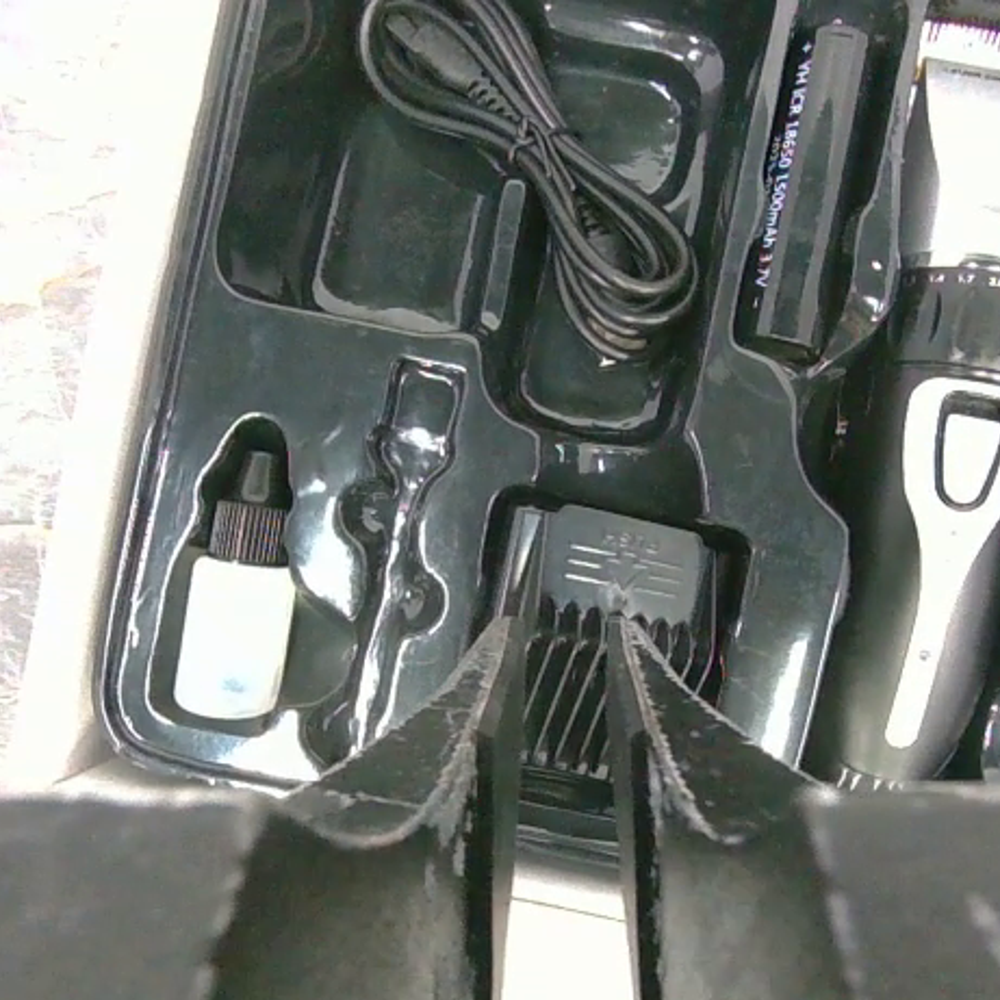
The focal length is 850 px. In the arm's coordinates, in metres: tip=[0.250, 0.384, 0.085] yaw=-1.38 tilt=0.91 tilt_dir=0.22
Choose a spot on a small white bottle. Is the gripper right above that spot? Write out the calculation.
Small white bottle: at (237, 627)
Spot straight below the gripper: (572, 628)
Gap right in the image ≈ -0.066 m
Gap up in the image ≈ 0.001 m
Image right, in the arm's axes = (cos(yaw), sin(yaw)) = (cos(-1.38), sin(-1.38)) = (0.190, -0.982)
Image up, in the arm's axes = (-sin(yaw), cos(yaw)) = (0.982, 0.190)
Move = gap right * image right + gap up * image up = -0.066 * (0.190, -0.982) + 0.001 * (0.982, 0.190) = (-0.012, 0.065) m
Target = tip + move = (0.250, 0.384) + (-0.012, 0.065) = (0.238, 0.449) m
Length of the move = sqrt((-0.012)^2 + 0.065^2) = 0.066 m
Lined up (within 0.02 m)? 0.066 >= 0.02, so no
